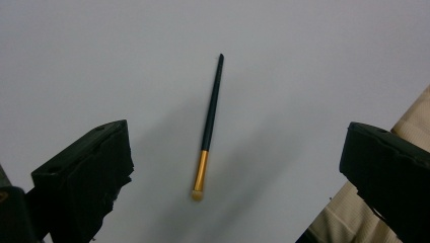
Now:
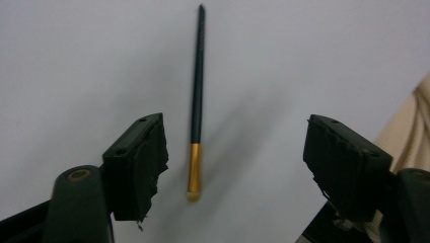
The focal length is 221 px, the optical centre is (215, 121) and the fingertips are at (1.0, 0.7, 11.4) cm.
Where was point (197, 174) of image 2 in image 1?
[202, 175]
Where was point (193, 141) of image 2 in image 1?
[203, 148]
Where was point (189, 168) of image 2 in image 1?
[196, 170]
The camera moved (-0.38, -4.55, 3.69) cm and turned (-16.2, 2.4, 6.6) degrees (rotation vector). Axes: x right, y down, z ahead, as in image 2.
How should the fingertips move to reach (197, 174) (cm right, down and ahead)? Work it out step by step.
Match in image 1: (202, 175)
Lens distortion: small
Without the rotation = (202, 175) rotated by (16.2, -2.4, -6.6) degrees = (196, 113)
Disparity in y = 113 - 174 = -61 px
Pixels from centre = 113 - 121 = -8 px
Depth = (focal length * move down - pixels from centre * move ahead) / disparity = (221 * (-4.55) - (-8) * 3.69) / (-61) = (-1005.55 - (-29.52)) / (-61) = -976.03 / (-61) = 16.0 cm
Right of the camera = (x - centre x) * depth / focal length = (197 - 215) * 16.0 / 221 = -1.3 cm
Down from the camera = (y - centre y) * depth / focal length = (174 - 121) * 16.0 / 221 = 3.8 cm
Offset = (right, down, depth) - fingertips = (-1.3, 3.8, 16.0) - (1.0, 0.7, 11.4) = (-2.3, 3.1, 4.6) cm
If I closed now, would that point be between the fingertips? no
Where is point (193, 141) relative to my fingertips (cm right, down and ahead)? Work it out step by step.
Match in image 1: (203, 148)
Lens distortion: small
Without the rotation = (203, 148) rotated by (16.2, -2.4, -6.6) degrees = (193, 87)
Disparity in y = 87 - 141 = -54 px
Pixels from centre = 87 - 121 = -34 px
Depth = (focal length * move down - pixels from centre * move ahead) / disparity = (221 * (-4.55) - (-34) * 3.69) / (-54) = (-1005.55 - (-125.46)) / (-54) = -880.09 / (-54) = 16.3 cm
Right of the camera = (x - centre x) * depth / focal length = (193 - 215) * 16.3 / 221 = -1.6 cm
Down from the camera = (y - centre y) * depth / focal length = (141 - 121) * 16.3 / 221 = 1.5 cm
Offset = (right, down, depth) - fingertips = (-1.6, 1.5, 16.3) - (1.0, 0.7, 11.4) = (-2.6, 0.8, 4.9) cm
If I closed now, would that point be between the fingertips? no
